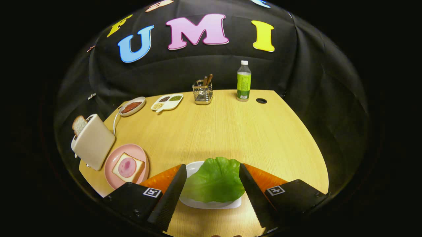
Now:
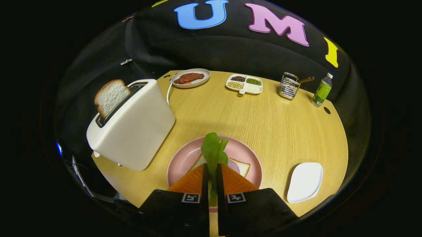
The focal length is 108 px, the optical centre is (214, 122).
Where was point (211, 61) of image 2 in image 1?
[148, 88]
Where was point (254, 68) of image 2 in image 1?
[183, 85]
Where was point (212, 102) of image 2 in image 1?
[138, 123]
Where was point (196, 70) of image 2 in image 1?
[136, 99]
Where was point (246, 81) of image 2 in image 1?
[169, 99]
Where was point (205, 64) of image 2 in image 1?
[145, 92]
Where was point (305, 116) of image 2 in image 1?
[221, 115]
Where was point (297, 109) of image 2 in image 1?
[211, 111]
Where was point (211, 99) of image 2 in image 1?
[139, 121]
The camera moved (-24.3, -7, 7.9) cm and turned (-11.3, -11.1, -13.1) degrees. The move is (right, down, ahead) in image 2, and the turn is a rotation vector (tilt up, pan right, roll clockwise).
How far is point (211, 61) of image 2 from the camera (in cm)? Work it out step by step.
Match in image 1: (148, 88)
Lens distortion: too large to triangulate
Estimated depth ≈ 56.4 cm
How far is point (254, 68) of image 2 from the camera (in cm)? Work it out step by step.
Match in image 1: (183, 85)
Lens distortion: too large to triangulate
Estimated depth ≈ 52.9 cm
